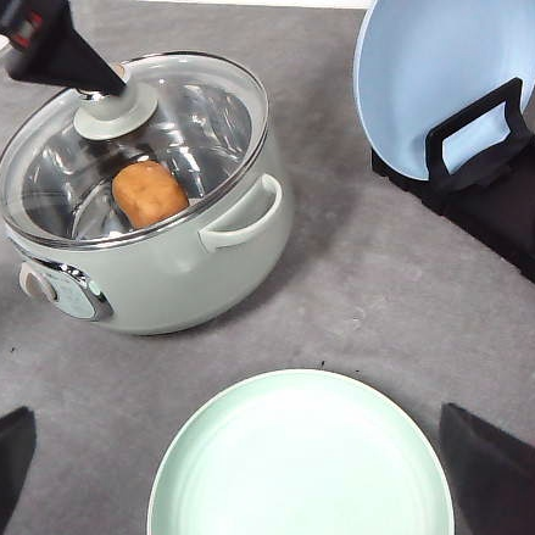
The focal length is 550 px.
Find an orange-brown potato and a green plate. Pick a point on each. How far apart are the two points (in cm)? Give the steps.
Orange-brown potato: pixel (146, 191), depth: about 47.9 cm
Green plate: pixel (301, 480), depth: about 38.9 cm
Difference across the image: about 25.3 cm
Depth difference = 47.9 - 38.9 = 9.0 cm
Total distance = sqrt(difference across the image^2 + depth difference^2) = sqrt(25.3^2 + 9.0^2) = 26.9 cm
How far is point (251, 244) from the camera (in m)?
0.44
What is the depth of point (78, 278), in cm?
42.3
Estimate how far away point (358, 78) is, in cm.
45.1
